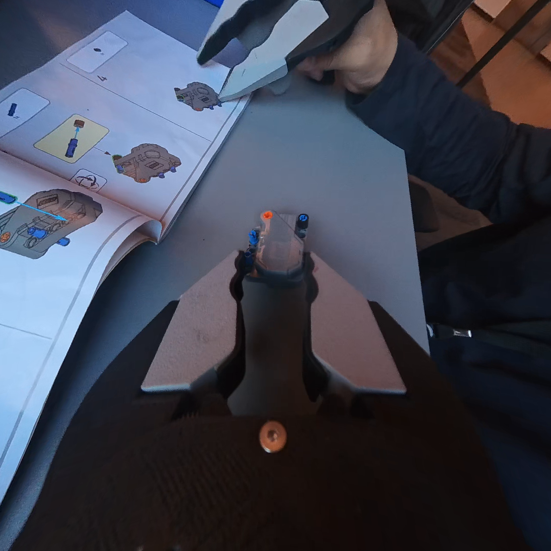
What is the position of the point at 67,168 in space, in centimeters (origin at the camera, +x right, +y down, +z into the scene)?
(-12.9, -6.6, 14.4)

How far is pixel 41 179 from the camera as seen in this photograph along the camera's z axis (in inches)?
4.33

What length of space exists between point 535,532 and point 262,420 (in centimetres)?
27.2

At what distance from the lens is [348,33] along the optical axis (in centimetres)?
18.0

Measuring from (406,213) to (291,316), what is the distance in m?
0.182

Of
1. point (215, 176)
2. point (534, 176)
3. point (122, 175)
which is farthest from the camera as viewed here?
point (534, 176)

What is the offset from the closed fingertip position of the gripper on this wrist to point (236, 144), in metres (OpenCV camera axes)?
(-0.034, -0.100, 0.051)

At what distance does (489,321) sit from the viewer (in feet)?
0.772

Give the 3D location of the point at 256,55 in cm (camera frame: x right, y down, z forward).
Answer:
(-1.5, -17.7, 18.6)

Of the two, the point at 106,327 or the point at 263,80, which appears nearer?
the point at 106,327

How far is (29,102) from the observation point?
151 mm

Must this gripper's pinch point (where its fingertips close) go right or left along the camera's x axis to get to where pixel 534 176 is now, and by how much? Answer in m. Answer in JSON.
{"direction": "right", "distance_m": 0.306}

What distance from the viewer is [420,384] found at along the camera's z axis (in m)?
0.064

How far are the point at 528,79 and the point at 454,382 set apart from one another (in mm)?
4940

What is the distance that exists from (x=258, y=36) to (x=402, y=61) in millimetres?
151

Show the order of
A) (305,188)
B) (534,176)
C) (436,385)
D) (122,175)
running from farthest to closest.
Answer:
(534,176), (305,188), (122,175), (436,385)

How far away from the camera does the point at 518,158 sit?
0.287 m

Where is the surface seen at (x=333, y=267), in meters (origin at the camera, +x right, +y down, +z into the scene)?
(0.048, -0.007, 0.193)

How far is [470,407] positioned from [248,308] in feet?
0.733

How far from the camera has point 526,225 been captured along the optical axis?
0.985ft

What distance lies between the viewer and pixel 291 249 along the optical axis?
146 mm

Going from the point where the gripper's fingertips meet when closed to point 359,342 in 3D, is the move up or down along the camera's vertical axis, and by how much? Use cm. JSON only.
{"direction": "down", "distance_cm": 3.7}

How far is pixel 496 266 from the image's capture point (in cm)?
24.7

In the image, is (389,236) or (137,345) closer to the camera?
(137,345)

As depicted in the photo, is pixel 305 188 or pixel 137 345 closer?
pixel 137 345

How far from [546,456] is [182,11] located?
0.504m

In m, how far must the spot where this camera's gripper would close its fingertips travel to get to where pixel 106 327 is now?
0.105
